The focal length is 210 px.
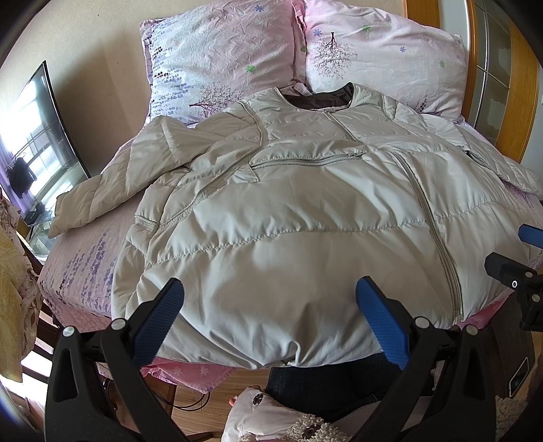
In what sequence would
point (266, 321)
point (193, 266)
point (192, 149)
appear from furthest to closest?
point (192, 149)
point (193, 266)
point (266, 321)

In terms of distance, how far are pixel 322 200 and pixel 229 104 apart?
420mm

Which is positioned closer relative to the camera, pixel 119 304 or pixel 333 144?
pixel 119 304

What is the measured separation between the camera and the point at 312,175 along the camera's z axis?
0.594 ft

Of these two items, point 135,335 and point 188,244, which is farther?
point 188,244

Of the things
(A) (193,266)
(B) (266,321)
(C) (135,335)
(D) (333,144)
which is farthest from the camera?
(D) (333,144)

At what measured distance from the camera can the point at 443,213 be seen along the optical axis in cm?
14.0

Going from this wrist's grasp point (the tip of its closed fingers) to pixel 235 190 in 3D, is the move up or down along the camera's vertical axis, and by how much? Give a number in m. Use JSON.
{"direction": "up", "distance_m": 0.064}

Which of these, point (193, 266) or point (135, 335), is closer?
point (135, 335)

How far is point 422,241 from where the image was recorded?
0.131m

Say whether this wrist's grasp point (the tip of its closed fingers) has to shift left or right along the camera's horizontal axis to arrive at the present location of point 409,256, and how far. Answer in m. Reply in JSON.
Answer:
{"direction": "right", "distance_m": 0.103}

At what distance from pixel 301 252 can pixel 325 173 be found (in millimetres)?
88

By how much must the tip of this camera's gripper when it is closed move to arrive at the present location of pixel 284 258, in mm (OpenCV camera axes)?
(10, -12, 3)

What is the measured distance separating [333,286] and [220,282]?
72 millimetres

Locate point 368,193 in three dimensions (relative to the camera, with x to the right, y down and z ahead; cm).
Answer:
(8.6, -2.6, 16.4)

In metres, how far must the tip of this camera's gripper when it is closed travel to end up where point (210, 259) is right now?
0.046

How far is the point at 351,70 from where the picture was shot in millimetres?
390

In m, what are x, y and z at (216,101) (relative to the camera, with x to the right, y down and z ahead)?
(-0.129, -0.300, 0.438)

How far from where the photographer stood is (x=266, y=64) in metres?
0.408

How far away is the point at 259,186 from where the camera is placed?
0.177 metres

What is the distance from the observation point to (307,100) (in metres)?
0.435

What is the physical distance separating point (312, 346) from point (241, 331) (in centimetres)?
4.3

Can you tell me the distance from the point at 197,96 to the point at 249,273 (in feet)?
1.609

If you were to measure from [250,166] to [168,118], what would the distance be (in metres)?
0.249

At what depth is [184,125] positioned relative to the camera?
328 millimetres

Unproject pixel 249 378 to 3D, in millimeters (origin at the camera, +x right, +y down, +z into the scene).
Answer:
(-78, 634, 683)

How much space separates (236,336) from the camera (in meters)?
0.113
